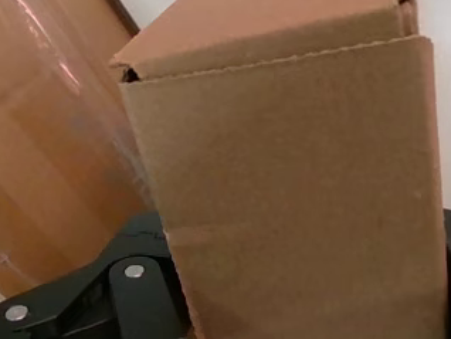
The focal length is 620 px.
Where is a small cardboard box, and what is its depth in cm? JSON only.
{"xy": [275, 71], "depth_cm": 10.0}
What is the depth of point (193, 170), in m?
0.110
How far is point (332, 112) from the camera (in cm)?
10.3
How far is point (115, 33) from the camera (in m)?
0.320
